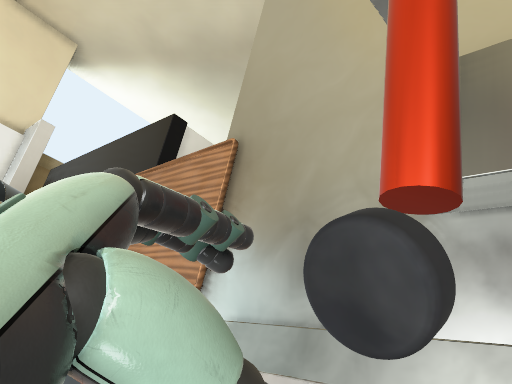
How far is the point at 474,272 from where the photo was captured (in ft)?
1.18

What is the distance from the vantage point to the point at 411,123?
0.629 feet

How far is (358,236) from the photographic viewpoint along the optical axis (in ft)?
0.47

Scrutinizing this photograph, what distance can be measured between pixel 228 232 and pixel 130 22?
60.83 inches

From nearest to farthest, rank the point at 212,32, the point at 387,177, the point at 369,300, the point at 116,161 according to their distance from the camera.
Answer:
1. the point at 369,300
2. the point at 387,177
3. the point at 116,161
4. the point at 212,32

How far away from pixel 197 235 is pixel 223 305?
41.5 cm

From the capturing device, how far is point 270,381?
3.389 ft

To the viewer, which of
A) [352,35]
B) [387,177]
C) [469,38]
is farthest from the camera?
[352,35]

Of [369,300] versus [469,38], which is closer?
[369,300]

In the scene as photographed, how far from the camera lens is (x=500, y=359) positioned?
31.0cm

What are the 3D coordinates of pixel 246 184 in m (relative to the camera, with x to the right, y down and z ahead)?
(-0.014, -0.011, 0.625)

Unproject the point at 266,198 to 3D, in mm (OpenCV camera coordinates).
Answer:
(14, 9, 581)

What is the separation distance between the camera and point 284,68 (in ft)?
2.28

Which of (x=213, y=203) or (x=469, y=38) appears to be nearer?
(x=469, y=38)

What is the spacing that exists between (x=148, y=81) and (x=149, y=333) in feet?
6.08

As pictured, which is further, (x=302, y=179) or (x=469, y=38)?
(x=302, y=179)

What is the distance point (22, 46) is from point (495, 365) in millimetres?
1709

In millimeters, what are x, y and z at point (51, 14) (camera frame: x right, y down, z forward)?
(-749, -650, 1558)

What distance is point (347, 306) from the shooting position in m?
0.15

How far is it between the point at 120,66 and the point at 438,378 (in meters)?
1.72

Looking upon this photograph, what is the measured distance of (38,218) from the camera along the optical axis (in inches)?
3.06

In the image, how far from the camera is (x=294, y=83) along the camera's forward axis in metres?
0.66

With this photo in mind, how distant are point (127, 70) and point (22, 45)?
0.39m
